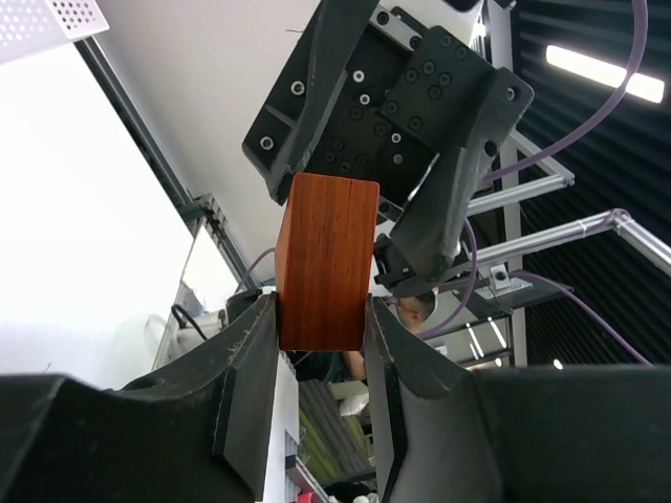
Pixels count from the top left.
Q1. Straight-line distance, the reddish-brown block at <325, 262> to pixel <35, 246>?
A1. Roughly 0.451 m.

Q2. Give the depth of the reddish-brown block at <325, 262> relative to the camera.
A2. Close to 0.141 m.

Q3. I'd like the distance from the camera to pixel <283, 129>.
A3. Around 0.191 m.

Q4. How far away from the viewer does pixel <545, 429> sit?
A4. Roughly 0.031 m from the viewpoint.

